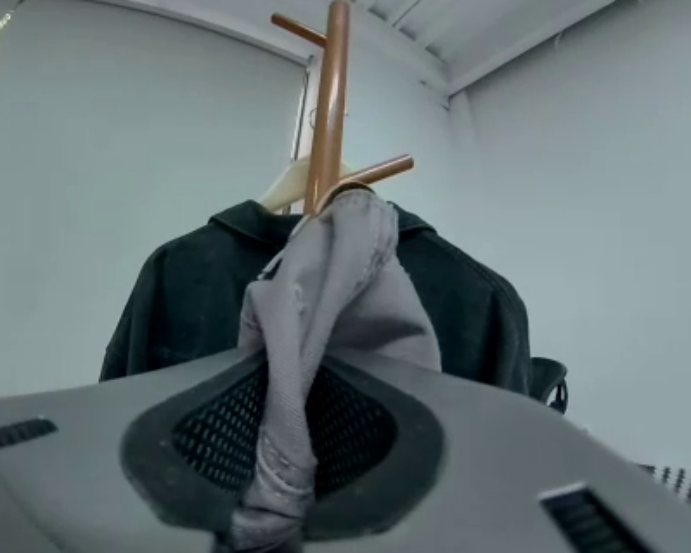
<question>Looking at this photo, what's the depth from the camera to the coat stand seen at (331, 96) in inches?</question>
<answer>10.7</answer>
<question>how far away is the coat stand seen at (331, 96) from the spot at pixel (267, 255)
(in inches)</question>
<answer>8.3</answer>
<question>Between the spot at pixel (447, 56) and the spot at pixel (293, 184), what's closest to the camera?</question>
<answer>spot at pixel (293, 184)</answer>
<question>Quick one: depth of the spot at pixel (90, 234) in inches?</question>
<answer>30.4</answer>
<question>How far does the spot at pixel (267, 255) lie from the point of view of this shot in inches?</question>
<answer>11.4</answer>
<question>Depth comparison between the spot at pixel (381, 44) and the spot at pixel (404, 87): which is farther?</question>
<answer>spot at pixel (404, 87)</answer>
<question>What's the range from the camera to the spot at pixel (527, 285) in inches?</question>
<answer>57.3</answer>
